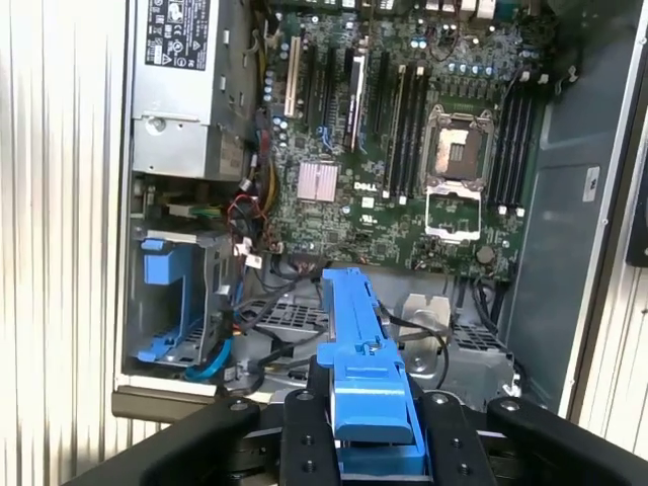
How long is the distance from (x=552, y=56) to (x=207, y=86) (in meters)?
0.38

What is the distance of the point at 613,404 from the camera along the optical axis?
53.4 centimetres

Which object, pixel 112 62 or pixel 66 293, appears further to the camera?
pixel 66 293

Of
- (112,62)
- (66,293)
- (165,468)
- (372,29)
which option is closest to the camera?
(165,468)

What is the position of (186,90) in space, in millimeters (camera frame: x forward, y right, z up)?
(332, -114, 132)

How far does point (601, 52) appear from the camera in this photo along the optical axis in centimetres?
36.3

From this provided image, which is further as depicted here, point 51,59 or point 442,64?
point 51,59

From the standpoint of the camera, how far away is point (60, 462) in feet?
1.91

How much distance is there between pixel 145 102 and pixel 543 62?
1.396ft

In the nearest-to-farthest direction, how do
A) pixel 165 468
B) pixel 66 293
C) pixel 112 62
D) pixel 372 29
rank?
pixel 165 468
pixel 372 29
pixel 112 62
pixel 66 293

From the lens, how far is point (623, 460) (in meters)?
0.09

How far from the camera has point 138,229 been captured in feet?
1.20

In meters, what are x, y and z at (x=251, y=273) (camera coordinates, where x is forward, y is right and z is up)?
(0.476, -0.085, -0.030)

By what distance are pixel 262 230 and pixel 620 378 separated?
0.51 meters

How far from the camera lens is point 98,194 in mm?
535

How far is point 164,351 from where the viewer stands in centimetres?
39.4

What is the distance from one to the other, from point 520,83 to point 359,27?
0.20 m

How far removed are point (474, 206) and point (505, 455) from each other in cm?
40.6

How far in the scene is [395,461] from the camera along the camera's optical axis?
9.9 cm

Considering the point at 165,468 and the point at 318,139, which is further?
the point at 318,139

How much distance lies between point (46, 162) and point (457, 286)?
1.885 ft

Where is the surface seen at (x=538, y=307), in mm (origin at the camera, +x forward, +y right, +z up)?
(428, 231, -63)

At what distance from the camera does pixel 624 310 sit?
0.52 metres
